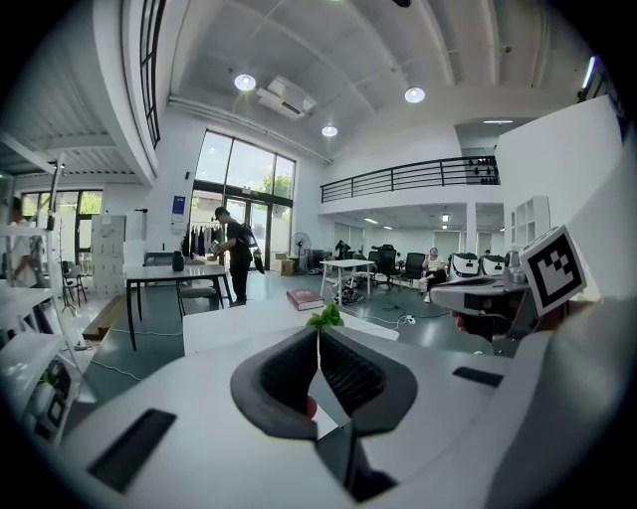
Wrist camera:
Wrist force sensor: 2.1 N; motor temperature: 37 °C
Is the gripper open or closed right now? It looks mostly closed, with the tips nearly together.
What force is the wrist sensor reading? 2.1 N
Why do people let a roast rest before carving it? Resting helps the meat hold on to its juices when it's cut.
Is the table at (x=240, y=321) in excess of 3.6 ft from the lens? True or false? False
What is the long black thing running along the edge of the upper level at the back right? It's a metal railing along a balcony.
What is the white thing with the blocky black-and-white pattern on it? It's a square printed marker, like the tags cameras use for tracking.
How far away does pixel (x=192, y=285) sit from the point where this was shot in feet? A rough figure will do. 10 ft
